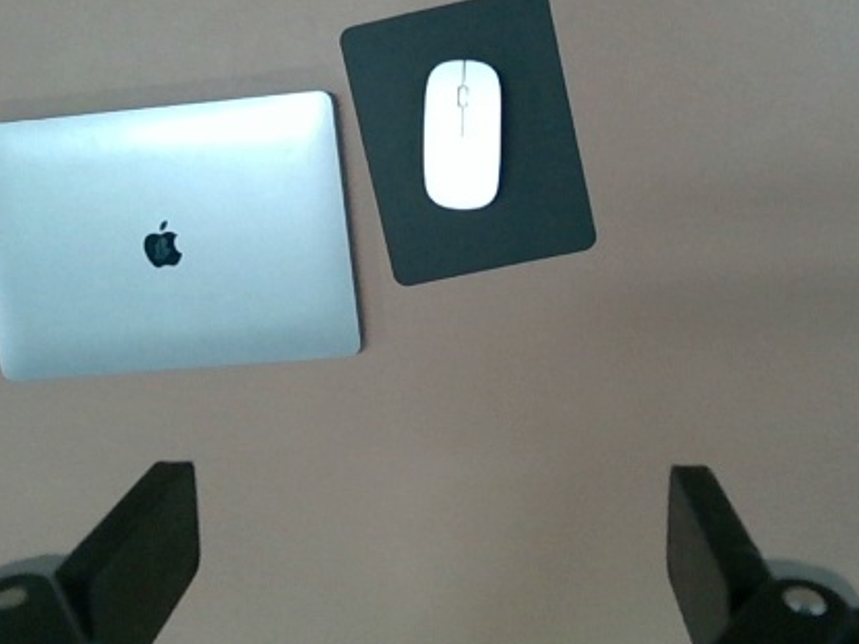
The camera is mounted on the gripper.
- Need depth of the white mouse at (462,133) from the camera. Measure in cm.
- ~60.9 cm
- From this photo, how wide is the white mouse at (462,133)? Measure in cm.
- ~6.0 cm
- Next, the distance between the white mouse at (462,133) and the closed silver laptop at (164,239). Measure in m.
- ~0.255 m
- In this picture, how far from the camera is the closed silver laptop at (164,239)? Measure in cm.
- ~64.1 cm
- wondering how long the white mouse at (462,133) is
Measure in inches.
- ~4.5 in
